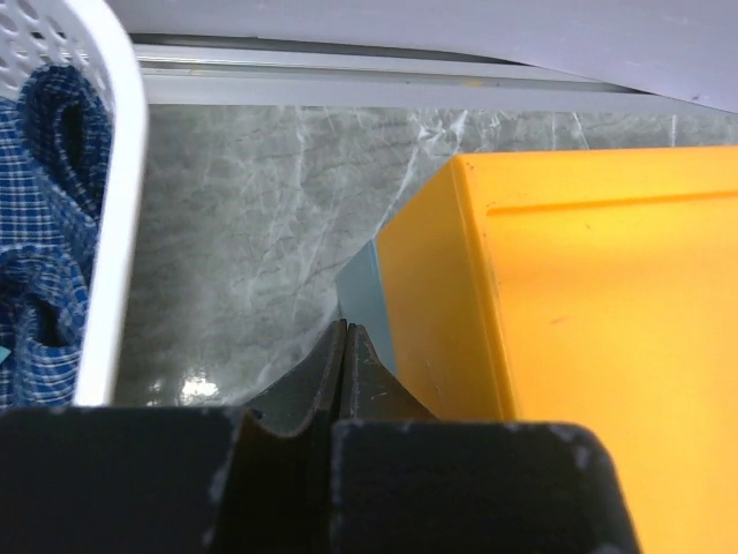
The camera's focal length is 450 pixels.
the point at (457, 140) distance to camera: 28.1 cm
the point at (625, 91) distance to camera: 35.0 cm
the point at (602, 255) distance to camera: 11.4 cm
